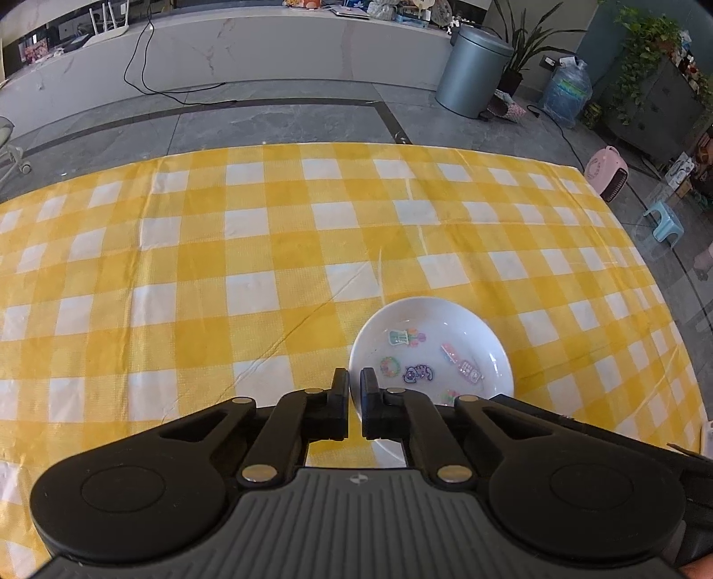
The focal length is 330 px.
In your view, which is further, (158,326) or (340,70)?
(340,70)

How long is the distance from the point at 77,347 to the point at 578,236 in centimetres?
44.1

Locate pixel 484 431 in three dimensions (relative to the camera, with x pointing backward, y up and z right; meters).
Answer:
(-0.075, -0.034, 0.032)

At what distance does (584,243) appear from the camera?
0.291 m

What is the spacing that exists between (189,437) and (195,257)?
0.149 metres

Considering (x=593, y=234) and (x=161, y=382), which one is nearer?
(x=161, y=382)

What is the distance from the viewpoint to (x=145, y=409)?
0.142m

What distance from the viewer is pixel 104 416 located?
0.437 feet

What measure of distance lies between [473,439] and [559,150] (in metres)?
1.811

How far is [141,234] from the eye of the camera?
0.195 meters

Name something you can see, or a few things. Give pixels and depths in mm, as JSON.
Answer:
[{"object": "bowl", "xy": [430, 351], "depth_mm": 184}]

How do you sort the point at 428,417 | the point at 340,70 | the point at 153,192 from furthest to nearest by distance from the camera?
the point at 340,70
the point at 153,192
the point at 428,417

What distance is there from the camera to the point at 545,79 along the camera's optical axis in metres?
1.553

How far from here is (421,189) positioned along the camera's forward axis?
26.8 centimetres

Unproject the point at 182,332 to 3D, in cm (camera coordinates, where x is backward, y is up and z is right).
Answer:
(-16.9, -1.9, -9.9)

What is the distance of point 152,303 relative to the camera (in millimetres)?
173

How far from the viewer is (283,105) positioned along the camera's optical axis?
1033 mm

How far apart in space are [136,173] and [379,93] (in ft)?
4.209
